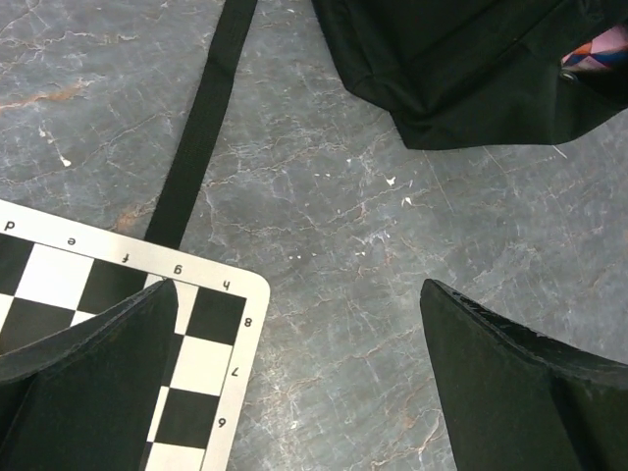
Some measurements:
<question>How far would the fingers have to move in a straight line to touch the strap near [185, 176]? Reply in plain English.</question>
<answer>Measured from the fingertips, the strap is 20.5 centimeters away.</answer>
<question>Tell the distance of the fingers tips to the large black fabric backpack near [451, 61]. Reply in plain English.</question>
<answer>Measured at the fingertips, my distance to the large black fabric backpack near [451, 61] is 26.3 centimeters.</answer>
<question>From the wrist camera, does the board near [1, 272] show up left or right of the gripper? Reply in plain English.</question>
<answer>Horizontally, the board is offset from the gripper to the left.</answer>
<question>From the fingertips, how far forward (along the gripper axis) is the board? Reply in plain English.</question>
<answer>The forward distance from the fingertips along the approach axis to the board is 7.4 centimeters.</answer>
